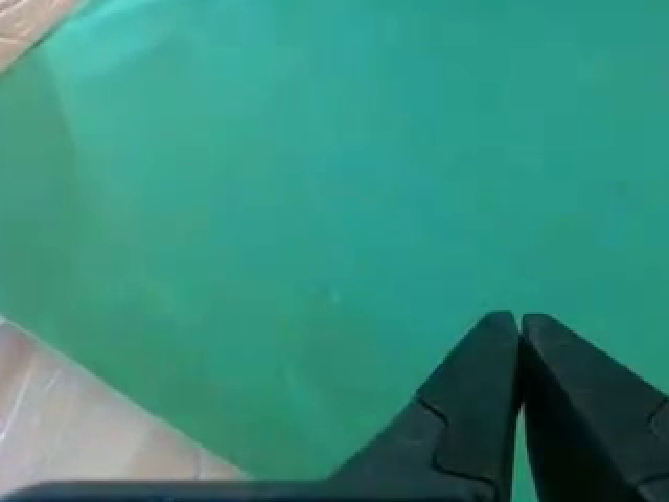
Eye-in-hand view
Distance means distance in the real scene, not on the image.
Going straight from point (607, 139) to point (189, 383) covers 12.4 centimeters.
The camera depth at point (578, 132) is 17.7 centimeters.
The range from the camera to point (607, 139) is 17.6 centimeters.
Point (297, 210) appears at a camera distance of 17.3 centimeters.
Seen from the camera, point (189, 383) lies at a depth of 16.1 centimeters.
